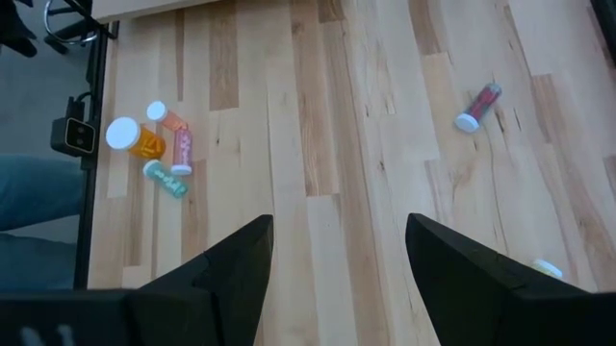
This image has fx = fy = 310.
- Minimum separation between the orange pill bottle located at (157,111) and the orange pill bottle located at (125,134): 1.3 cm
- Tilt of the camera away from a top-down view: 17°
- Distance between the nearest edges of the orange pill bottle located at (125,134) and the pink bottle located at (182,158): 1.6 cm
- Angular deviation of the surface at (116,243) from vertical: 90°
